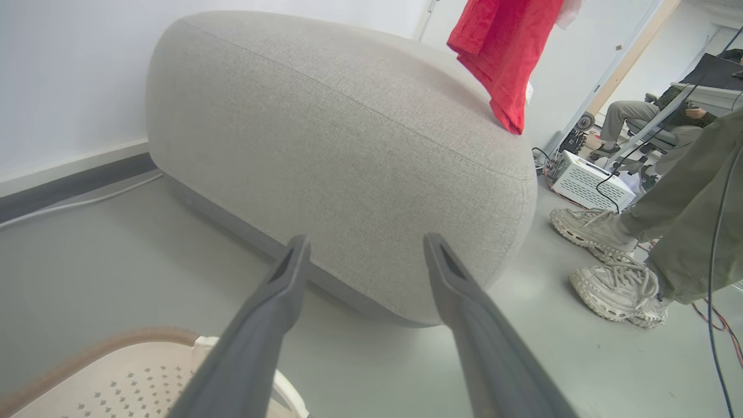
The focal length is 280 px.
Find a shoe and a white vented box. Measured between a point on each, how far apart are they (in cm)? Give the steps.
Shoe: pixel (589, 228), depth ≈ 91.8 cm
White vented box: pixel (579, 175), depth ≈ 117.2 cm
Offset across the image ≈ 26.7 cm
Depth offset = 117.2 − 91.8 = 25.4 cm
Distance = √(offset across the image² + depth offset²) = √(26.7² + 25.4²) = 36.9 cm
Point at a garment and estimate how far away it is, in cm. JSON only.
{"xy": [499, 35], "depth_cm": 33.7}
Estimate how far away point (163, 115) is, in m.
0.366
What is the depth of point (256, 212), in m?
0.378
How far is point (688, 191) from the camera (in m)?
0.676
